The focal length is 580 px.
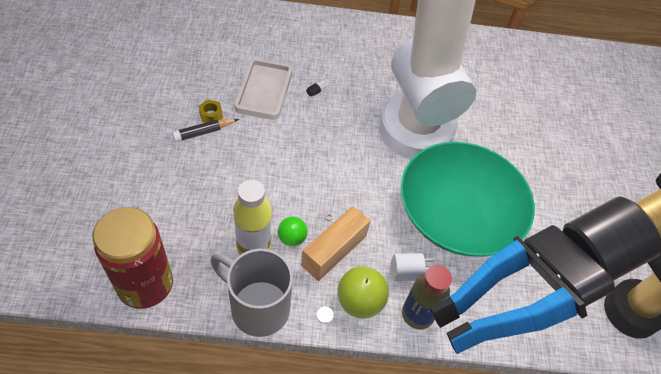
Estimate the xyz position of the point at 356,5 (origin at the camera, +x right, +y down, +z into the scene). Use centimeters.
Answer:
(10.5, -73.2, 231.8)

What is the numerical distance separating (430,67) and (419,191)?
17.8 cm

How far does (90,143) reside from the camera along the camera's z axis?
83.3cm

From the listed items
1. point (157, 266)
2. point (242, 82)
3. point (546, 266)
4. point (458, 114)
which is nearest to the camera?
point (546, 266)

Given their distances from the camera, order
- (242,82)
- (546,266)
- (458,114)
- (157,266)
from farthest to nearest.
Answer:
(242,82) → (458,114) → (157,266) → (546,266)

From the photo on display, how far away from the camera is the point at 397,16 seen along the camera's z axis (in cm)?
105.4

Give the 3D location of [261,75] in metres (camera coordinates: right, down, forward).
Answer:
(-0.112, -0.180, 0.935)

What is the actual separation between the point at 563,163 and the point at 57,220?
29.00 inches

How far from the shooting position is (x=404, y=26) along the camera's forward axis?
3.410 ft

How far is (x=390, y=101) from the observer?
885mm

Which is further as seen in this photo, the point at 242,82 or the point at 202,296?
the point at 242,82

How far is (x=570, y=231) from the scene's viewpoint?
1.840 ft

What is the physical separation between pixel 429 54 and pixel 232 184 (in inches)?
12.66

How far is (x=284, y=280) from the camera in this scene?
0.69 meters

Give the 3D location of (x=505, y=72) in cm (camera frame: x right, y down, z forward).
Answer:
(30.2, -19.7, 99.5)

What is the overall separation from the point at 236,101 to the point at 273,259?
1.030 ft

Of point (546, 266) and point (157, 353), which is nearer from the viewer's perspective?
point (546, 266)

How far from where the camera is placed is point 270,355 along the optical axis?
1493 mm

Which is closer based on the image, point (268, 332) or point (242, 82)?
point (268, 332)

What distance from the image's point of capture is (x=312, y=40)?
1.00 m

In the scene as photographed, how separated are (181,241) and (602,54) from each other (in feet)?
2.66

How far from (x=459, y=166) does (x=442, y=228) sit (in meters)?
0.10

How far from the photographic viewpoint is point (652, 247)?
533 mm
